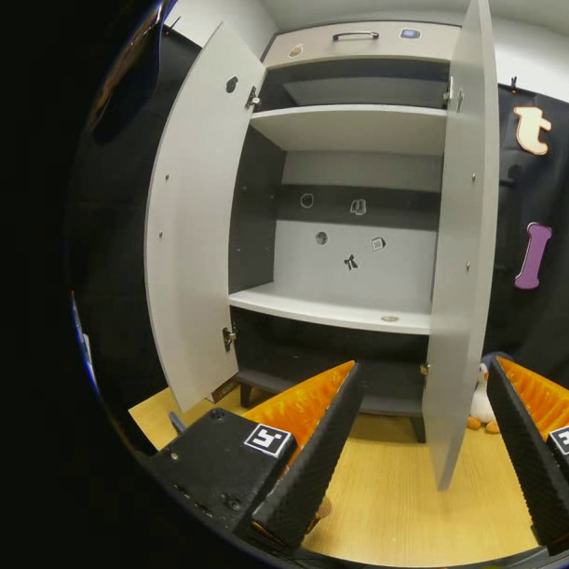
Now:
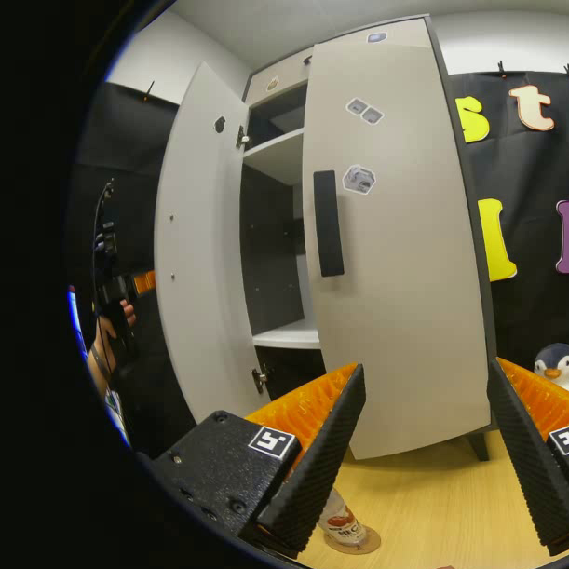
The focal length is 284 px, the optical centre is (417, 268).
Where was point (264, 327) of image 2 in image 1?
[238, 287]
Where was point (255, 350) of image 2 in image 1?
[229, 310]
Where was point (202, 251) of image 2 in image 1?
[195, 212]
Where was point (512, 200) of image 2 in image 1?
hidden
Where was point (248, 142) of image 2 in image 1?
[258, 104]
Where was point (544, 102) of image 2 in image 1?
[544, 127]
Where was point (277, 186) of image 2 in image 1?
[274, 150]
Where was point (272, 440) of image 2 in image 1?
on the gripper
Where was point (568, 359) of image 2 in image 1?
hidden
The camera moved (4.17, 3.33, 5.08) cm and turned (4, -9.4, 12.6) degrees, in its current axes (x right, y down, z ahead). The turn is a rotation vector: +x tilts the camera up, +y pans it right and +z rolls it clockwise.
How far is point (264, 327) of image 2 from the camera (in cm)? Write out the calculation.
Match in image 1: (238, 287)
Lens distortion: too large to triangulate
Depth ≈ 59.7 cm
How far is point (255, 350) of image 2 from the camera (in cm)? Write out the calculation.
Match in image 1: (229, 310)
Lens distortion: too large to triangulate
Depth ≈ 54.2 cm
